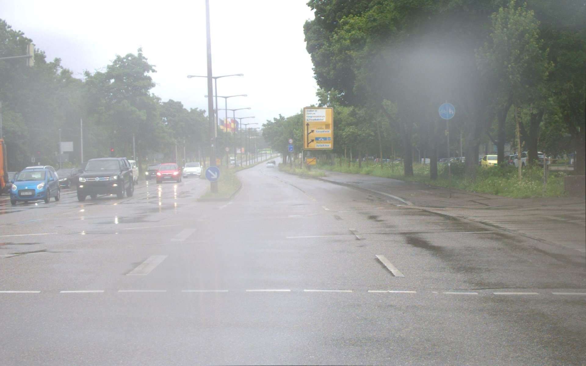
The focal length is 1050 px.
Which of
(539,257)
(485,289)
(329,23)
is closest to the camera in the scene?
(485,289)

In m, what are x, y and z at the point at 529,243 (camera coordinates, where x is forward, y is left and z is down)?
(17.90, -4.07, 1.09)

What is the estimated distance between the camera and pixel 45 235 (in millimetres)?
20838

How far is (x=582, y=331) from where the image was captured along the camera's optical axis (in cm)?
954

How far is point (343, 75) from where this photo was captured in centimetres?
6260

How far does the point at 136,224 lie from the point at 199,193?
1601 centimetres

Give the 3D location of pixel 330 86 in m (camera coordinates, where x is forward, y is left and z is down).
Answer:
(65.99, -2.45, -5.84)

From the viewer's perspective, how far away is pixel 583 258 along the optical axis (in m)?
15.4

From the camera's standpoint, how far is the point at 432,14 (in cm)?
4476

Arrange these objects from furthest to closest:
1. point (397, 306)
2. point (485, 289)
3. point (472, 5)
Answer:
point (472, 5), point (485, 289), point (397, 306)

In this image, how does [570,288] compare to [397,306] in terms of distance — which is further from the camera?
[570,288]

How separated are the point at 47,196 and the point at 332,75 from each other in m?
26.0

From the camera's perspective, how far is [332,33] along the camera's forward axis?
64987 mm

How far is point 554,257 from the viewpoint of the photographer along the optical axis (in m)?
15.7

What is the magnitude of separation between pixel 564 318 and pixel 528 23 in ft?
96.0

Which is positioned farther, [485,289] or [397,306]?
[485,289]

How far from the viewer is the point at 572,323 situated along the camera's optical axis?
32.5ft

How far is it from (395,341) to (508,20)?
99.7ft

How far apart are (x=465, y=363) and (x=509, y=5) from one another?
36.8 m

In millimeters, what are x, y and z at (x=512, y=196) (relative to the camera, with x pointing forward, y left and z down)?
(37044, -7853, 600)

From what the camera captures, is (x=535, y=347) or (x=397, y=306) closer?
(x=535, y=347)

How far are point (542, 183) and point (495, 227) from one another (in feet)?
58.2

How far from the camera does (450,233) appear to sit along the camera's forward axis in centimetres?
1991
